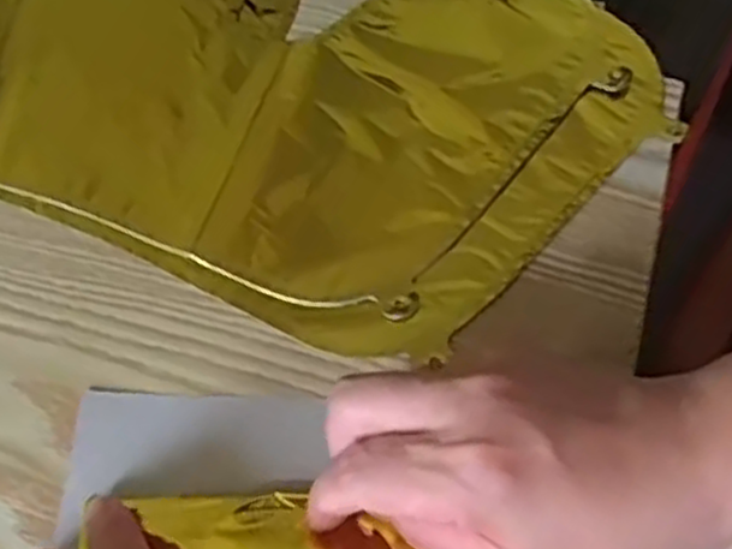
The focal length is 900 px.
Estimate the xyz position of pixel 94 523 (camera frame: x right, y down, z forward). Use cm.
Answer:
(-9.5, 8.7, 31.3)

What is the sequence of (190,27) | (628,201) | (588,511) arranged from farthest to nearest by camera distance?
(190,27) → (628,201) → (588,511)

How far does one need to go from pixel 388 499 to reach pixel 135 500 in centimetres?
10.5

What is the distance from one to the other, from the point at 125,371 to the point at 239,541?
8.2 cm

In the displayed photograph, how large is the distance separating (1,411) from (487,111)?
243 millimetres

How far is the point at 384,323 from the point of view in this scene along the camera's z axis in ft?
1.170

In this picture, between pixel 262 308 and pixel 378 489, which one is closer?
pixel 378 489

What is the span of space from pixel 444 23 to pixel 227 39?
0.348ft

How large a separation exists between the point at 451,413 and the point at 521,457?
0.077ft

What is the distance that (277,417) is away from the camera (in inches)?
13.28

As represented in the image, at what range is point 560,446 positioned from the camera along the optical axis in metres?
0.257

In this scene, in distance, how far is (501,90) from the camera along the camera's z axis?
16.43 inches

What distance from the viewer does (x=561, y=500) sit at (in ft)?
0.834

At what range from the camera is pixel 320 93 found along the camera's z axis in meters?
0.404

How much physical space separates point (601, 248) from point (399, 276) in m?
0.083

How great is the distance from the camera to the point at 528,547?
0.853 feet

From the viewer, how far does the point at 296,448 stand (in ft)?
1.083

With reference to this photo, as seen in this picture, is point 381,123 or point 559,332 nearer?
point 559,332

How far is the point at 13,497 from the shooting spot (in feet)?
1.061

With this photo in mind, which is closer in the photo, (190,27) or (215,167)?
(215,167)

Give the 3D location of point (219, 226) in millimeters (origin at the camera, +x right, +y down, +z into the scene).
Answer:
(-62, -20, 380)

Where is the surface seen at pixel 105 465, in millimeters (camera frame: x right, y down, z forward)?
(-96, 70, 329)

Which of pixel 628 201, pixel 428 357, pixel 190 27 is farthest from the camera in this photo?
pixel 190 27
